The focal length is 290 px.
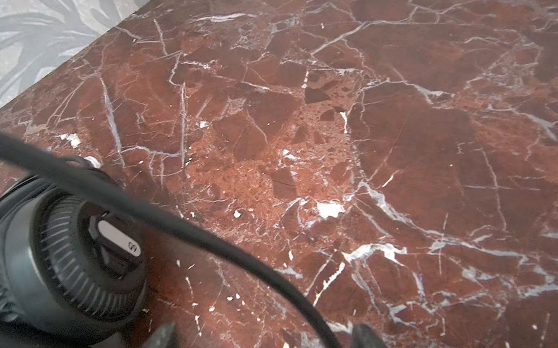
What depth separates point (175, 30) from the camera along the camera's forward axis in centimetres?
47.0

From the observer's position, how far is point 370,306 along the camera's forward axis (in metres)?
0.190

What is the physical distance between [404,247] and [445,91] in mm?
156

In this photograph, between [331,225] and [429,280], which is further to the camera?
[331,225]

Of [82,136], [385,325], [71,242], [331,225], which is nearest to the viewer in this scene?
[71,242]

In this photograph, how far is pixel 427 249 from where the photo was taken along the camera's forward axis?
0.669 feet

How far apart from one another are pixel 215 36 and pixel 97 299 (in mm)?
378

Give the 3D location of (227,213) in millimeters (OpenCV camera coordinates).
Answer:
(-46, 33, 250)

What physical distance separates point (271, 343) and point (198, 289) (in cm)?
6.6

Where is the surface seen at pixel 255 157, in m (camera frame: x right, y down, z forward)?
(-0.025, -0.015, 0.280)

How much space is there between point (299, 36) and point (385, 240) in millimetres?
278

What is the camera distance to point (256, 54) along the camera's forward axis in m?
0.379

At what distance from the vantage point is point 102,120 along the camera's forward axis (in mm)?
369

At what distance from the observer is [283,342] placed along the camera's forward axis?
0.187 meters

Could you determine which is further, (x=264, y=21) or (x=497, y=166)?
(x=264, y=21)

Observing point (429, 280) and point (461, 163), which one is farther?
point (461, 163)

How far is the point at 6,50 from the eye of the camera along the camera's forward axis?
1.584ft

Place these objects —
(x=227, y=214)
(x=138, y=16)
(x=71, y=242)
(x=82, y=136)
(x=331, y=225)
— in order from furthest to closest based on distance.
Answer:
(x=138, y=16) > (x=82, y=136) > (x=227, y=214) > (x=331, y=225) > (x=71, y=242)

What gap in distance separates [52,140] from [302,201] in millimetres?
354

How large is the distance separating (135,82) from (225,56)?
13.8cm

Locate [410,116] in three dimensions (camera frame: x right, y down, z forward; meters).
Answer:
(0.119, -0.049, 0.271)

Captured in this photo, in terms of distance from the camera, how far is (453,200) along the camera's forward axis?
22.0 cm

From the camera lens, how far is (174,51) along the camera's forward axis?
1.415 feet
